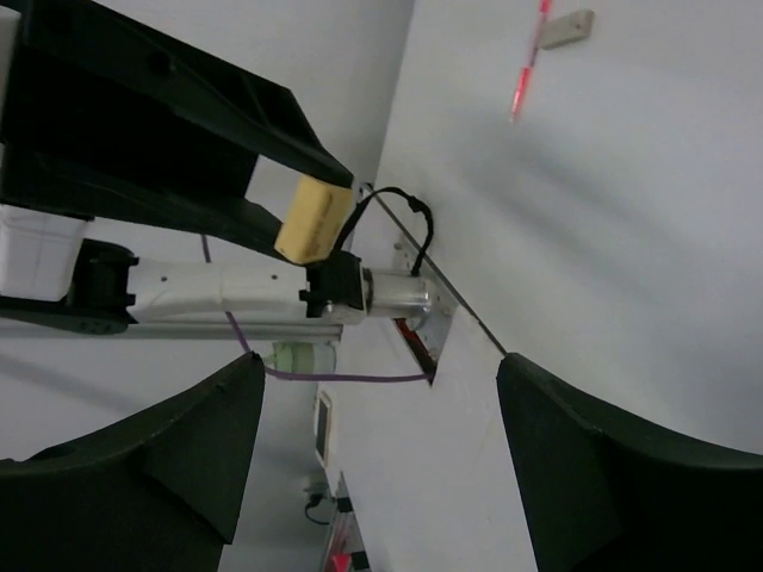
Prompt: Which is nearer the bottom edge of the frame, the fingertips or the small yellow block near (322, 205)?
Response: the fingertips

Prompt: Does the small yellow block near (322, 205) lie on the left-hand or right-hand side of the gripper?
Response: left

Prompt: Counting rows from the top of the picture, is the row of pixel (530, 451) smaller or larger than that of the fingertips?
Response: larger

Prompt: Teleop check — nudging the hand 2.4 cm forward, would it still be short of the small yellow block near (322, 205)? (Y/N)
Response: Y

